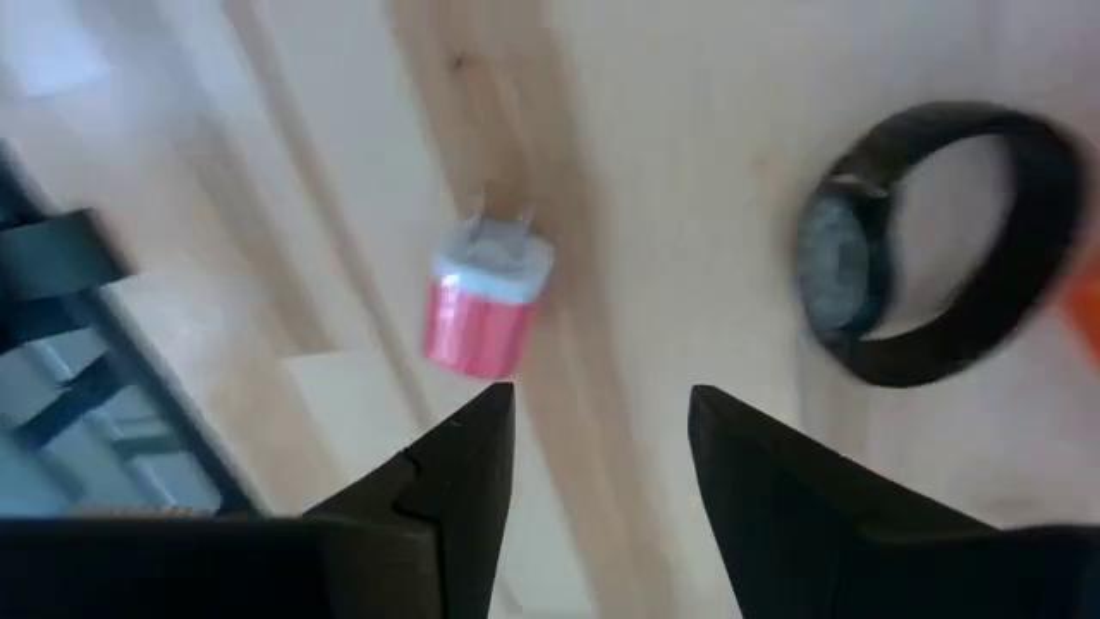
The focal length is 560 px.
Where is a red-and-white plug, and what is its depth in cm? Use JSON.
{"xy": [485, 301], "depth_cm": 14.2}
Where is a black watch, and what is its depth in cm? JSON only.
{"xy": [928, 241], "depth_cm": 14.3}
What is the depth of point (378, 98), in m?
0.148
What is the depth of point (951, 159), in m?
0.132
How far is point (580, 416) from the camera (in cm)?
19.5
